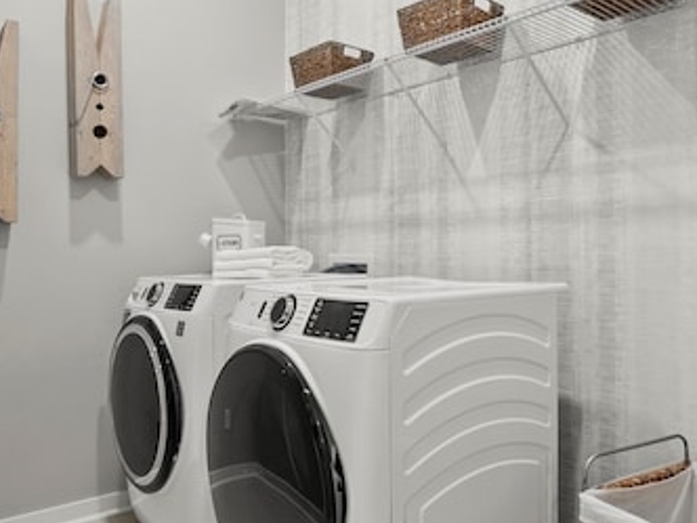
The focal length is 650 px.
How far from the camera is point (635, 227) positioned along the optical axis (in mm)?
1639

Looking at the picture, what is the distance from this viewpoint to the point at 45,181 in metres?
2.51

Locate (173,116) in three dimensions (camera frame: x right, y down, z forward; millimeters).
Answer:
(-709, -602, 2776)

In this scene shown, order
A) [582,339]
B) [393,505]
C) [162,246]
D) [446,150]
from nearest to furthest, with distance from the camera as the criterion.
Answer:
[393,505] → [582,339] → [446,150] → [162,246]

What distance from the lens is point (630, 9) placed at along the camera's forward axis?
158 cm

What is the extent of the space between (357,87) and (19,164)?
48.8 inches

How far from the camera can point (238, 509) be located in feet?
5.22

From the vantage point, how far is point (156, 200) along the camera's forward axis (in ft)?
8.98

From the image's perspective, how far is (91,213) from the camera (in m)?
2.59

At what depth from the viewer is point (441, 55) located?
78.8 inches

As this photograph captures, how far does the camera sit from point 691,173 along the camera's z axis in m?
1.51

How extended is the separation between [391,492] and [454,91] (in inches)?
54.5

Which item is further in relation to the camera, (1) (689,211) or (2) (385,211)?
(2) (385,211)

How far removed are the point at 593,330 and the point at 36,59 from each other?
2160 millimetres

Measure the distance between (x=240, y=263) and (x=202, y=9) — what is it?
1.24 metres

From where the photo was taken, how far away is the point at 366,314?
52.4 inches

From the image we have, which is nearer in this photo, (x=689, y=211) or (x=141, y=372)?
(x=689, y=211)

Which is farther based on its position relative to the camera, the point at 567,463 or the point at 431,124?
the point at 431,124

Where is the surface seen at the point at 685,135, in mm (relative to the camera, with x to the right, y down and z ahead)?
(846, -317, 1520)

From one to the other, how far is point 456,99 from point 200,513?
1.54 m

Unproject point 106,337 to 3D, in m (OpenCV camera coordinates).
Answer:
(-0.92, 0.29, 2.64)

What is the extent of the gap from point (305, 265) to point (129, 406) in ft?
2.45

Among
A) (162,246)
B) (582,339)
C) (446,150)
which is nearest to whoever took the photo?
(582,339)
